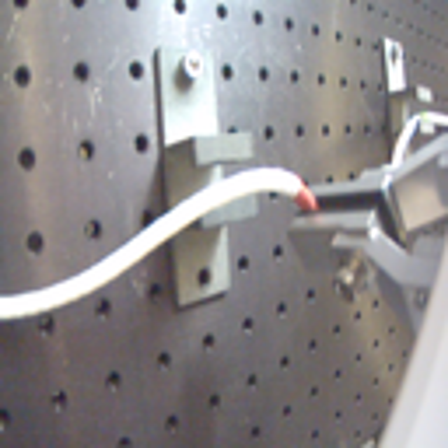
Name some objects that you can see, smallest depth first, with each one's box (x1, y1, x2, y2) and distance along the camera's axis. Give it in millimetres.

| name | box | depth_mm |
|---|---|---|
| gray mounting bracket | [154, 49, 259, 304] | 136 |
| gray mounting bracket | [382, 38, 434, 140] | 258 |

